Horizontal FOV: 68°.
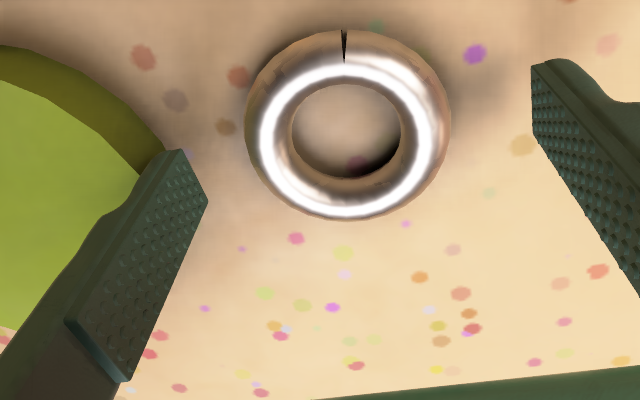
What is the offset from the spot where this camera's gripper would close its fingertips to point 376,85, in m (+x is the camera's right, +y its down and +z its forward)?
(0.007, -0.016, -0.007)

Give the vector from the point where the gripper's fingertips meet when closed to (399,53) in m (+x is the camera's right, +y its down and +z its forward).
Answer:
(0.013, -0.024, -0.011)

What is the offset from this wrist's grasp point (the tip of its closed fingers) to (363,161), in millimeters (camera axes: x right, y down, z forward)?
(6, 4, 24)

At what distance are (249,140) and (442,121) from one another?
0.199 feet

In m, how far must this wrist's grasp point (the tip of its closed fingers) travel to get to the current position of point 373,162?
0.027

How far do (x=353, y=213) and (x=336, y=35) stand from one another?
0.060m

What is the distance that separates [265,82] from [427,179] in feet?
0.199

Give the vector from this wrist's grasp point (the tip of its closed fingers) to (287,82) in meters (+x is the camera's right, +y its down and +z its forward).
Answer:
(-0.019, -0.016, -0.007)

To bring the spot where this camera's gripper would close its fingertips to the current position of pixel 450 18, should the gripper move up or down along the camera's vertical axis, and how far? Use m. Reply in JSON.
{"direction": "up", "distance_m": 0.036}

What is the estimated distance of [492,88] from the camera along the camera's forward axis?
15.1 centimetres

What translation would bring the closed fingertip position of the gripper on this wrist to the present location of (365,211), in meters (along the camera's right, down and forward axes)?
(0.006, 0.022, 0.018)

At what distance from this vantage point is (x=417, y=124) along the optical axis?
0.469ft

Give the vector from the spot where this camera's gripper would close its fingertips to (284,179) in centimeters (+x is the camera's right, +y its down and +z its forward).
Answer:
(-2.1, 1.1, 1.2)

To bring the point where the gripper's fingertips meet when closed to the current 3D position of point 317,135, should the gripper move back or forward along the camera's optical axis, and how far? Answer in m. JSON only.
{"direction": "forward", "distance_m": 0.020}

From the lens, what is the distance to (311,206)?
16.3cm

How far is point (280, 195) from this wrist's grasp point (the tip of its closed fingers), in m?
0.033

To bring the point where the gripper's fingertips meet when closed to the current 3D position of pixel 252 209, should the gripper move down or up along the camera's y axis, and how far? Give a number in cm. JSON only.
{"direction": "down", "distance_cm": 2.2}

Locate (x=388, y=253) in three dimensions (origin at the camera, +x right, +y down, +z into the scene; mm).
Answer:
(28, 22, 194)

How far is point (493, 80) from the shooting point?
0.149 m

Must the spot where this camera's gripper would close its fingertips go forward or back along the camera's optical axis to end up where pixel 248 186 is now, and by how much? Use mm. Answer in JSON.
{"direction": "forward", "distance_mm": 34}
